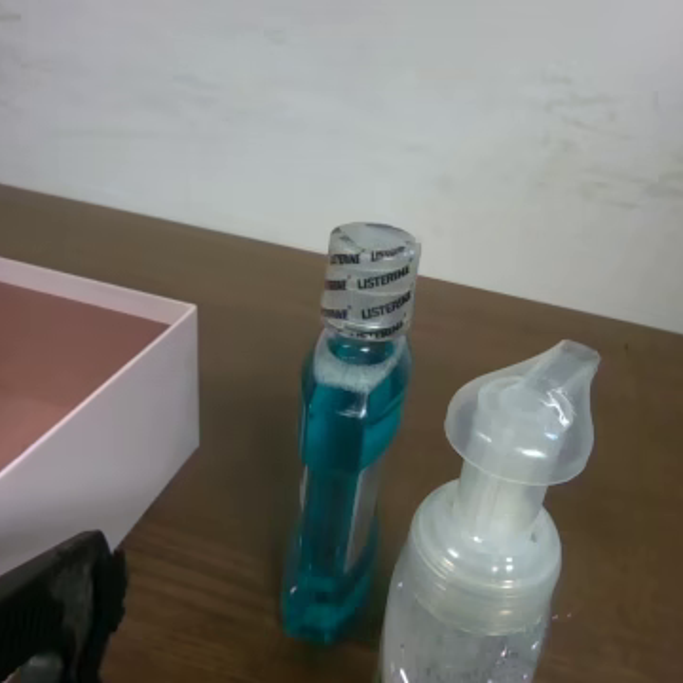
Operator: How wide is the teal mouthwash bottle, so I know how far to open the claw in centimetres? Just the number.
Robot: 3.2
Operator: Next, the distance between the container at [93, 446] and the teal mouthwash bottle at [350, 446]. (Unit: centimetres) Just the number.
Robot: 11.6
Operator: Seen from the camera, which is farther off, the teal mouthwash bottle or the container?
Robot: container
